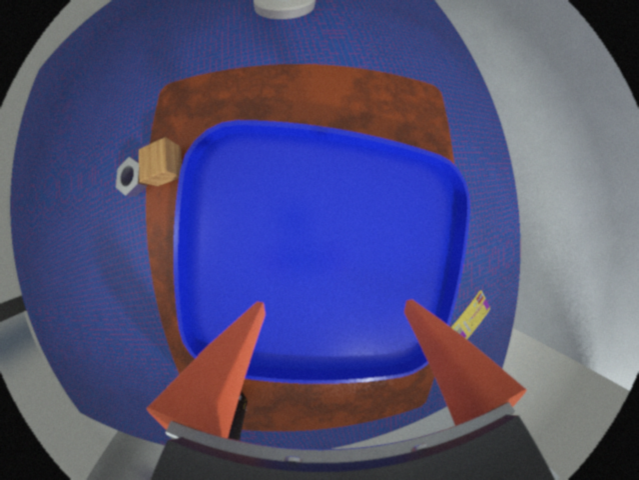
1. Find the depth of the block at (160, 162). Tell me briefly.
15.5 cm or so.
2. Which would the camera see as farther away: the tray at (317, 247) or the card at (472, 316)? Answer in a sentence.
The more distant is the card.
3. How far from the camera would you say the nut at (126, 178) is? Tell me briefly.
17.3 cm.
